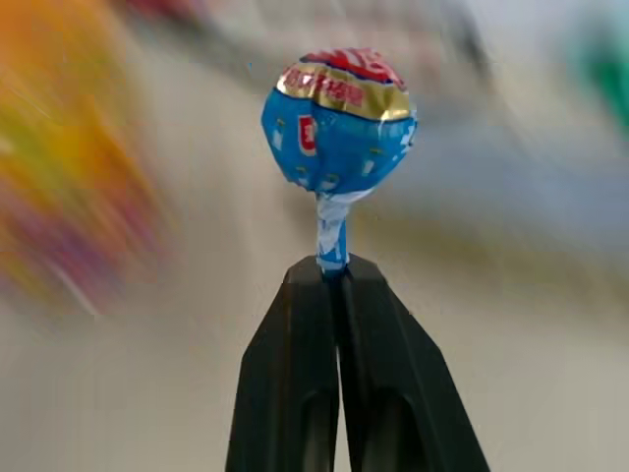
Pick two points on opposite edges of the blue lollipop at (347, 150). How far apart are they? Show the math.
Real span ≈ 3.1 cm
Endpoints: (286, 177), (416, 120)
Apparent span = √((416 - 286)² + (177 - 120)²) = 142 px
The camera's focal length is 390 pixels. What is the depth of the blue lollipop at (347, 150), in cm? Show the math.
Distance = focal length × real span / apparent span = 390 × 3.1 / 142 = 8.5 cm
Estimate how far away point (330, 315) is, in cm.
7.0
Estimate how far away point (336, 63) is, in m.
0.082
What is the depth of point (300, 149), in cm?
8.0
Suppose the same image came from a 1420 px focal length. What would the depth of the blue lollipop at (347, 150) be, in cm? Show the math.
Distance = focal length × real span / apparent span = 1420 × 3.1 / 142 = 31.0 cm
